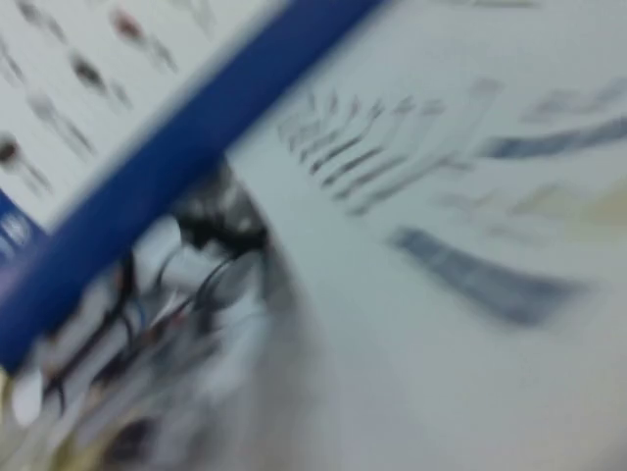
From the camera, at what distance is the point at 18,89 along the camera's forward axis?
26.5 cm

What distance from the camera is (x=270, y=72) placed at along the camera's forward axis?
0.776 feet

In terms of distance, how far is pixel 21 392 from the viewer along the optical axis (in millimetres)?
245

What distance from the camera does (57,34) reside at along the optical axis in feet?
0.870

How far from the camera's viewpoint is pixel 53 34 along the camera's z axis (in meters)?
0.266
